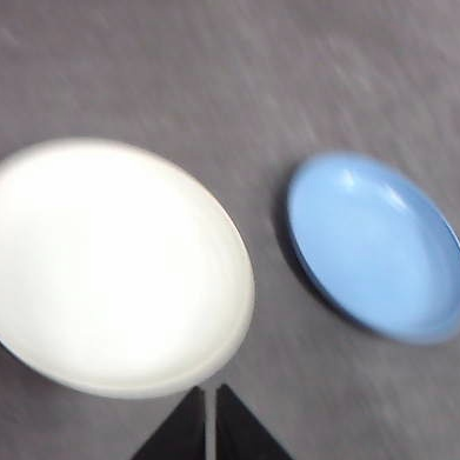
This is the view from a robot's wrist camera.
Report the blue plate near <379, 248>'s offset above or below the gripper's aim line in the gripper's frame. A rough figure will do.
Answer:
9 cm down
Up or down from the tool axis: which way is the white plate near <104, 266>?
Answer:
down
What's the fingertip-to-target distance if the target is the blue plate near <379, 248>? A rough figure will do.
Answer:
43 cm
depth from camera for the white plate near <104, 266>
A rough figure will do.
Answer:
39 cm
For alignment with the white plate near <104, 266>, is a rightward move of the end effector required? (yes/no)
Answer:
no
